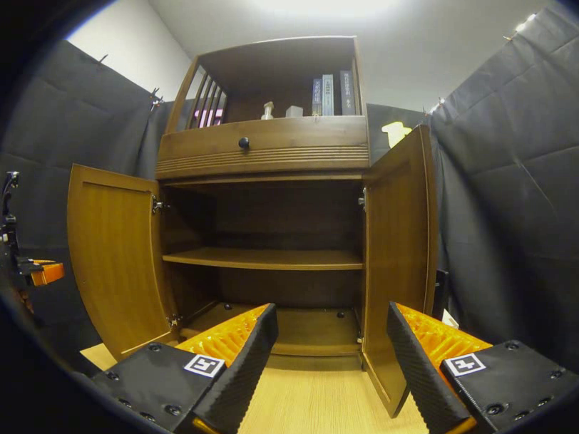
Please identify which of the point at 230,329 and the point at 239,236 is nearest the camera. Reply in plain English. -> In the comparison between the point at 230,329 and the point at 239,236, the closer to the camera is the point at 230,329.
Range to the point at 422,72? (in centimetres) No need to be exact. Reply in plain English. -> From the viewpoint of this photo, the point at 422,72 is 107cm away.
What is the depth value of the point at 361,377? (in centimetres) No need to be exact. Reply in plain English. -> The camera sees the point at 361,377 at a depth of 45cm.
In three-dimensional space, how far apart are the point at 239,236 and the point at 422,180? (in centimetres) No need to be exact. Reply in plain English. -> A straight line from the point at 239,236 to the point at 422,180 would be 73cm long.
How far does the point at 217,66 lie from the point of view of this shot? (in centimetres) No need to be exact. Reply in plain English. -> The range from the camera to the point at 217,66 is 68cm.
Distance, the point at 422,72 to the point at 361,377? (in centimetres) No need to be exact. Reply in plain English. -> The vector from the point at 422,72 to the point at 361,377 has a length of 188cm.
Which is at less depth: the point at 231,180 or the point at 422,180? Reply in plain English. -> In the depth comparison of the point at 231,180 and the point at 422,180, the closer one is the point at 422,180.
